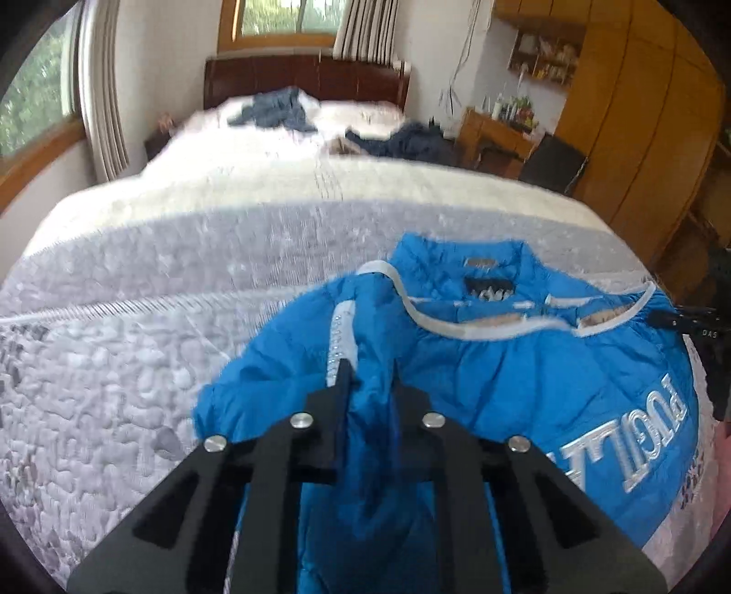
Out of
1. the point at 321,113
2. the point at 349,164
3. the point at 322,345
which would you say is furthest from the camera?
the point at 321,113

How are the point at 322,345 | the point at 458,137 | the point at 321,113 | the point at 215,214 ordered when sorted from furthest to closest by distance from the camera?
the point at 458,137, the point at 321,113, the point at 215,214, the point at 322,345

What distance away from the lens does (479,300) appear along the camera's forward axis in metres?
0.24

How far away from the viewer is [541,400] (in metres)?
0.16

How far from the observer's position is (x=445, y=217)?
35.8 centimetres

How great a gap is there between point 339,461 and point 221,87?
2.72 meters

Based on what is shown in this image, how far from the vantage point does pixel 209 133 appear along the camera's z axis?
132.1 centimetres

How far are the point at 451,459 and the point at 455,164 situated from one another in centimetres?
67.8

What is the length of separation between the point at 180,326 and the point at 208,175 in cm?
28.6

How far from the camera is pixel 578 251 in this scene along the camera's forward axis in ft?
1.26

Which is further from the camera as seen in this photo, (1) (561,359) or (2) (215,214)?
(2) (215,214)

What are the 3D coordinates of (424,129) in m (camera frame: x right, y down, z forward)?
(0.152, -0.465, 0.637)

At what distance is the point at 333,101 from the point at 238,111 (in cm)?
83.7

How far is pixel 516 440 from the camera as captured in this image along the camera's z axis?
0.07 meters

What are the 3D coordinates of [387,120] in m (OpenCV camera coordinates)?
(0.148, -1.360, 1.772)

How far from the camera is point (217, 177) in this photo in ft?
1.16

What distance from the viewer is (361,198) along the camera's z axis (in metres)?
0.35

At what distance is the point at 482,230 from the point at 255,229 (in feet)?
0.96

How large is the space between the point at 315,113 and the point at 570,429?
7.229ft

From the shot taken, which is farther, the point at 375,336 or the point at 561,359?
the point at 561,359

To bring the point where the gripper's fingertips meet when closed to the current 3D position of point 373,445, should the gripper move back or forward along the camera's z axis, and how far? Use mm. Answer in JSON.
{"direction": "back", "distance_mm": 29}

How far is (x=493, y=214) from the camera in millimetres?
386

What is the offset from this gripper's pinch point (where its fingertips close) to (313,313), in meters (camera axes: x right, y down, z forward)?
(-0.037, -0.028, 0.059)

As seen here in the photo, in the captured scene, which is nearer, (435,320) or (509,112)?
(435,320)

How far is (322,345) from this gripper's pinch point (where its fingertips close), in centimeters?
4.9

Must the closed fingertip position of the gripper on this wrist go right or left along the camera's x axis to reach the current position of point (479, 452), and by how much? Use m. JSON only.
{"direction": "right", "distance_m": 0.030}

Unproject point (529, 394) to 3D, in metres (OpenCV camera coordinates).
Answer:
(0.111, 0.062, 0.164)
